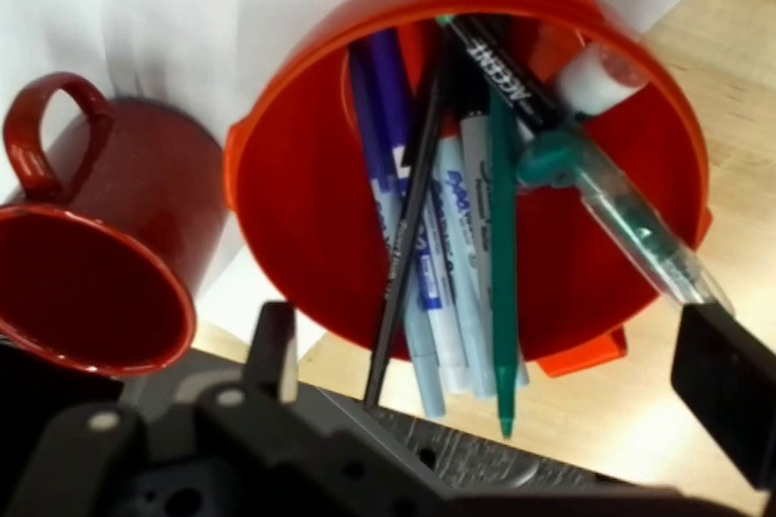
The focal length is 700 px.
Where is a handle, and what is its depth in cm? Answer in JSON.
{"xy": [41, 184], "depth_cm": 24.3}
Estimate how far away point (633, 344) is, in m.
0.357
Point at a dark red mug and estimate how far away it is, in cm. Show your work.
Location: (82, 259)
Endpoints: (49, 359), (142, 100)
Apparent span = √((142 − 49)² + (359 − 100)²) = 275 px
Physical span ≈ 11.4 cm
Depth = focal length × physical span ÷ apparent span = 700 × 11.4 ÷ 275 = 29.0 cm
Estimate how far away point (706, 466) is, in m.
0.427
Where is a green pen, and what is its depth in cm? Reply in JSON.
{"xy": [504, 127], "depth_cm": 21.7}
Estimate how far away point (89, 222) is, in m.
0.237
